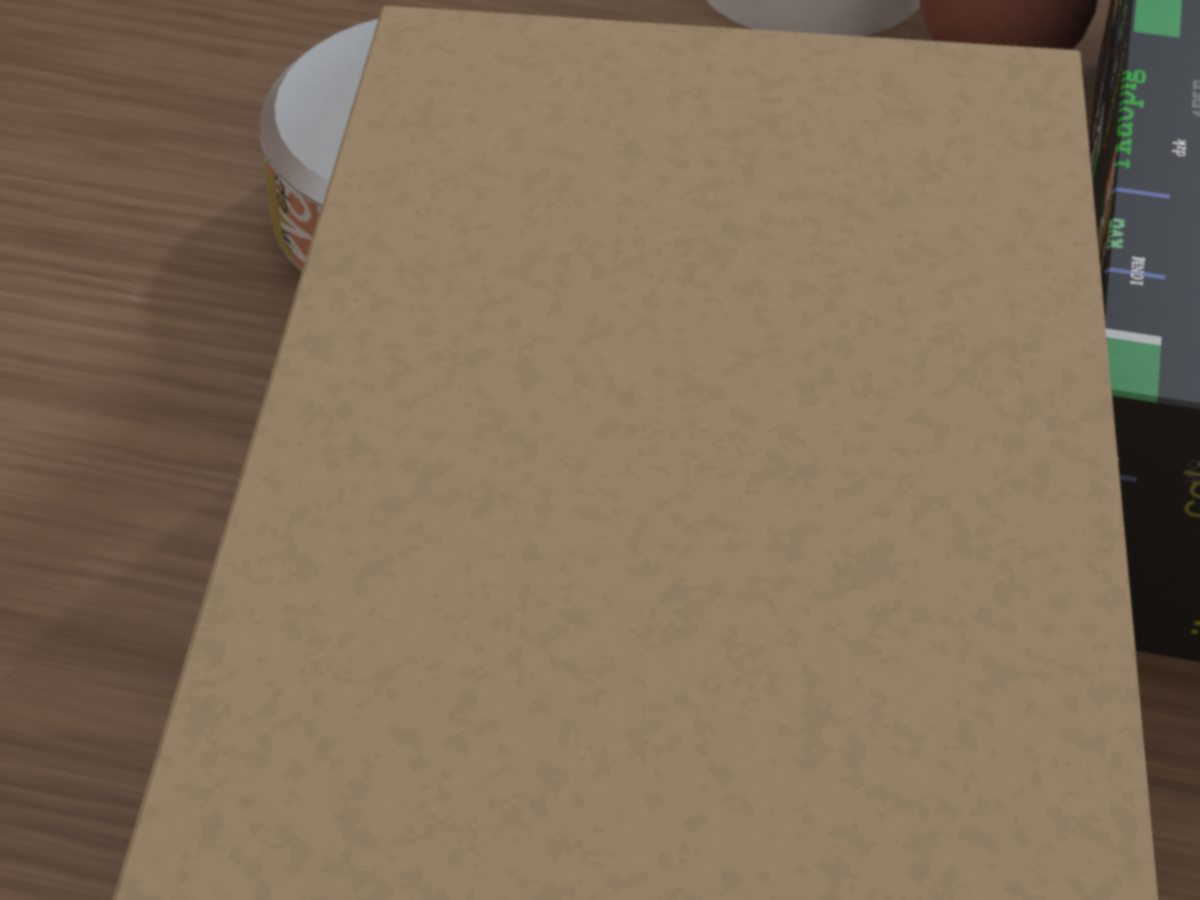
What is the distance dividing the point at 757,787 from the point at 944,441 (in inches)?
3.08

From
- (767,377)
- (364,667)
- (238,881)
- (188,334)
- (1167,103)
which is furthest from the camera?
(188,334)

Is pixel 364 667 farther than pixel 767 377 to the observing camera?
No

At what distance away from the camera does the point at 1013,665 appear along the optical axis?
0.33m

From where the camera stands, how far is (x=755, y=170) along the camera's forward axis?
413 millimetres

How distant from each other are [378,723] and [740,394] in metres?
0.09

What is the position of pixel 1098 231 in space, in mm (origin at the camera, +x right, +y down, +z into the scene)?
(108, -47, 475)

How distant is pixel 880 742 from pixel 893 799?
0.01m

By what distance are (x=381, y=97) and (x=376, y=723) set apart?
0.504 ft

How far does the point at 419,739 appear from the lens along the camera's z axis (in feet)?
1.04

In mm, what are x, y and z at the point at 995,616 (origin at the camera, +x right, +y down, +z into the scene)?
(61, 26, 336)

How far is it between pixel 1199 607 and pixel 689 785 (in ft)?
0.56

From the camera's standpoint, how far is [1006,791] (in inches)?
12.31

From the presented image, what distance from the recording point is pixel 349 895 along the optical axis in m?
0.30

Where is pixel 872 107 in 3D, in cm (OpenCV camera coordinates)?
(5.3, -6.7, 42.7)

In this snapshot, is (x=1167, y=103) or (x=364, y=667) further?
(x=1167, y=103)

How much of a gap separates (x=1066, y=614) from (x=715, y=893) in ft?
0.25

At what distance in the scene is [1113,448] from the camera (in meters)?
0.36

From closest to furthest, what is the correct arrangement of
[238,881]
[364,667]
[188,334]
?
1. [238,881]
2. [364,667]
3. [188,334]

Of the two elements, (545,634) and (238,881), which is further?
(545,634)

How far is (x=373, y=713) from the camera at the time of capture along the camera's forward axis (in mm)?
322

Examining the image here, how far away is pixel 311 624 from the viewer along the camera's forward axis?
33.3 cm

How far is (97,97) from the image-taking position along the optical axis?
58.9 cm
